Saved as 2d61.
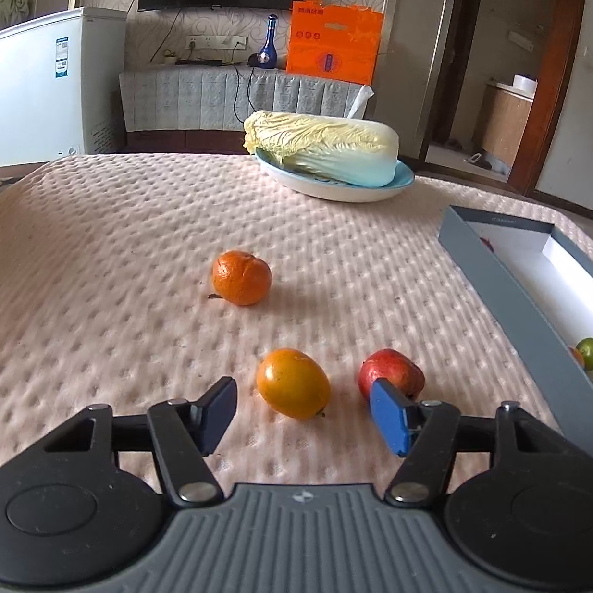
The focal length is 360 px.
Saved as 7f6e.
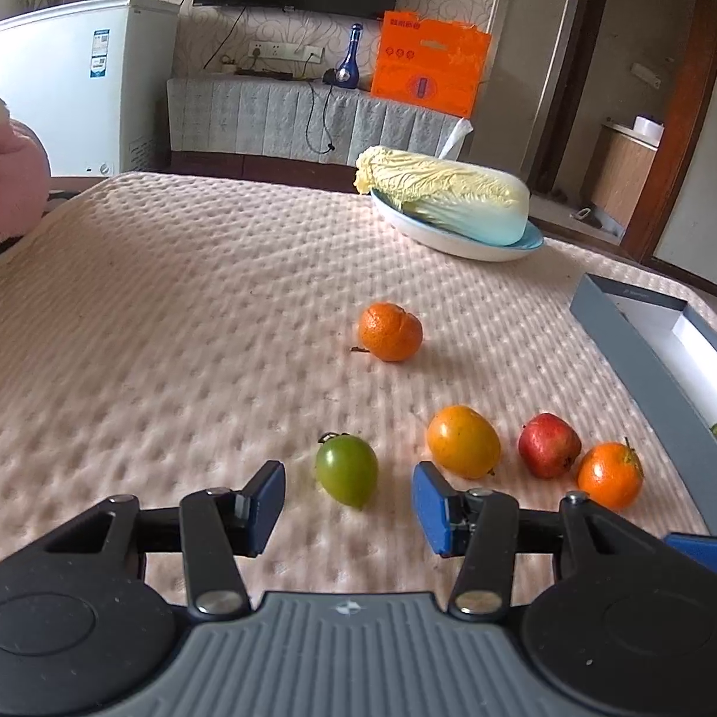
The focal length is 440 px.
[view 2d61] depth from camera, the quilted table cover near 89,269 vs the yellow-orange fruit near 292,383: farther
